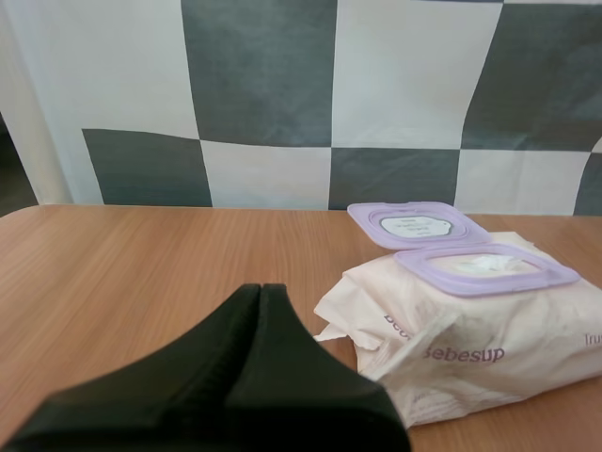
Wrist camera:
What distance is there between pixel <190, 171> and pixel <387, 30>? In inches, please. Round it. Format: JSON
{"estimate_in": 11}
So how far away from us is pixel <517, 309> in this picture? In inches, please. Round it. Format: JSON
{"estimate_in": 8}
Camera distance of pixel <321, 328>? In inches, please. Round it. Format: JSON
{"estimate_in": 12}
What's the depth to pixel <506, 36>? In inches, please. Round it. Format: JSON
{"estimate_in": 14}
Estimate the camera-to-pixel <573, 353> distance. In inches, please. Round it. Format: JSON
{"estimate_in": 8}
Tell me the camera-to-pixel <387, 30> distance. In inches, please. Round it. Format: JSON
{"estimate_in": 14}
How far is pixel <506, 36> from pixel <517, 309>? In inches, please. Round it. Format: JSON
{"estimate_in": 11}
